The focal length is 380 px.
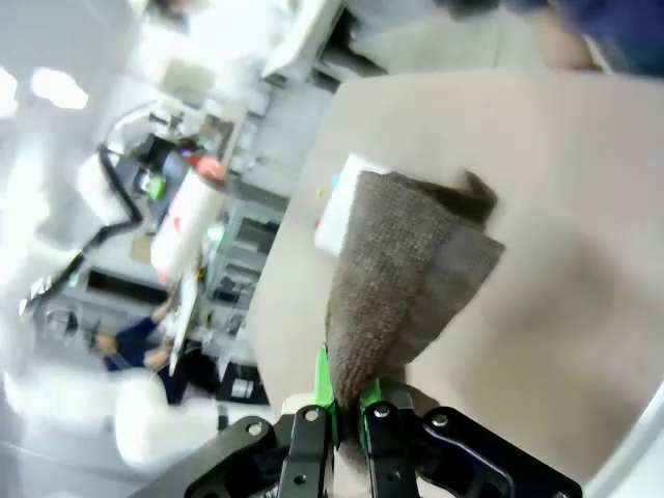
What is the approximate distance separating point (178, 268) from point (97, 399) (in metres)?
0.463

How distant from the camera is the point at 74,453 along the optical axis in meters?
2.399

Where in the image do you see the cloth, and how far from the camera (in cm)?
[405, 292], 11.0 cm

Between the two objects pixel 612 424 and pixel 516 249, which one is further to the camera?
pixel 516 249

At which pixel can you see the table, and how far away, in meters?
(550,208), 0.270 meters

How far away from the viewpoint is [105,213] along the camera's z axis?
21.44 inches

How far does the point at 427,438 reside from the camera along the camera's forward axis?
0.090m

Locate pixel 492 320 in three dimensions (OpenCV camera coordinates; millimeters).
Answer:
(132, 52, 293)

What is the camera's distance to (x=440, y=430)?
0.292 ft

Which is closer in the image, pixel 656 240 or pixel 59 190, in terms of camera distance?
pixel 656 240

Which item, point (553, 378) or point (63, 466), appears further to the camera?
point (63, 466)

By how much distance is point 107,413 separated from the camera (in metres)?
0.603

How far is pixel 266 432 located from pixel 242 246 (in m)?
2.160

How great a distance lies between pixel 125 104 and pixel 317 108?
9.200ft

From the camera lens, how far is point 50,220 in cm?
339.7

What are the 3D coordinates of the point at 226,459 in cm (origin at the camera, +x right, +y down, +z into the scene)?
(-2.5, 4.9, 8.0)

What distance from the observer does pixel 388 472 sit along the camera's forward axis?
2.99 inches

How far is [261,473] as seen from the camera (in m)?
0.089

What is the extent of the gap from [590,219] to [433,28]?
2.488 meters
